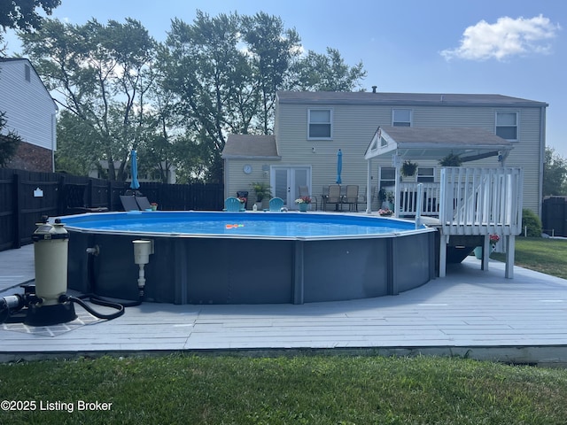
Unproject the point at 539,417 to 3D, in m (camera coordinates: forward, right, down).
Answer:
(2.18, 1.31, 1.05)

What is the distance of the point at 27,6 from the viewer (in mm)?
10320

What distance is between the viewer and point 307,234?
26.2 feet

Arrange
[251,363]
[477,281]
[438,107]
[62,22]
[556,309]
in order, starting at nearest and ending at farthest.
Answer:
1. [251,363]
2. [556,309]
3. [477,281]
4. [438,107]
5. [62,22]

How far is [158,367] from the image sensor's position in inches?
107

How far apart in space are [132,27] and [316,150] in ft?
54.5

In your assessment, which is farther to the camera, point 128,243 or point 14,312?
point 128,243

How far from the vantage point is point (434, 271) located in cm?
614

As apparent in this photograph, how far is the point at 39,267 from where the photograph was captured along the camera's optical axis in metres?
3.54

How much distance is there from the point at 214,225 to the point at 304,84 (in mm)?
20098

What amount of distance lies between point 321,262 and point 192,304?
1.40 meters

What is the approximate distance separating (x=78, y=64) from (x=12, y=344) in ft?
89.4

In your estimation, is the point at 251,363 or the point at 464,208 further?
the point at 464,208

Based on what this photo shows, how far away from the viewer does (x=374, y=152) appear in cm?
1088

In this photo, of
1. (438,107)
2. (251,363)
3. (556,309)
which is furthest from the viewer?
(438,107)

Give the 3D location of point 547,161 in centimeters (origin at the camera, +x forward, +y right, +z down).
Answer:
(4153, 2566, -494)

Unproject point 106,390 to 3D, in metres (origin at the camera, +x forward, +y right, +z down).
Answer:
(2.39, -0.99, 1.00)

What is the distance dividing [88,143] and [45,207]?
16583mm

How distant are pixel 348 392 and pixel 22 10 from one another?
472 inches

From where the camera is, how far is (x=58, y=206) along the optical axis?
10703 millimetres

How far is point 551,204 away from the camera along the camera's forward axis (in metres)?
15.8

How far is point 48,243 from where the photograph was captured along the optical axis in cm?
352

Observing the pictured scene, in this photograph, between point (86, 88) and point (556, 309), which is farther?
point (86, 88)
